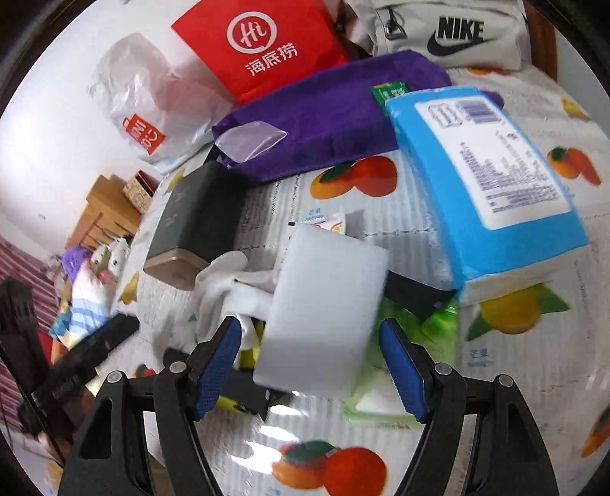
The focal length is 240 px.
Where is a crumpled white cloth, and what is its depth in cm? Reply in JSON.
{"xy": [225, 282], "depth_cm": 14.2}
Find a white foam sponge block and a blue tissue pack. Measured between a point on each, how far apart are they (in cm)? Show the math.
White foam sponge block: at (324, 305), depth ≈ 10.1 cm
Blue tissue pack: at (492, 183), depth ≈ 8.8 cm
Gap across the image ≈ 10.4 cm
Depth gap = 10.1 - 8.8 = 1.3 cm
Distance = √(gap across the image² + depth gap²) = √(10.4² + 1.3²) = 10.5 cm
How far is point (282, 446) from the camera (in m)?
0.13
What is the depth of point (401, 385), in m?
0.08
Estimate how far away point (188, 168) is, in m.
0.41
